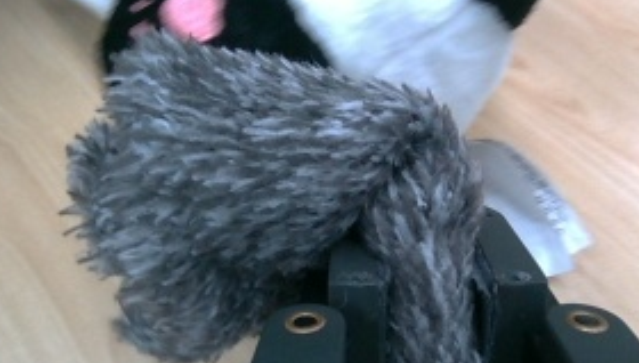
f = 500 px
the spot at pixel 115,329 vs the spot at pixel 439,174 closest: the spot at pixel 439,174
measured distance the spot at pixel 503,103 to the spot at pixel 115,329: 7.7in
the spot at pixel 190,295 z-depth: 3.9in
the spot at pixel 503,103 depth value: 9.3in
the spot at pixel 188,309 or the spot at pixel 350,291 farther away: the spot at pixel 188,309
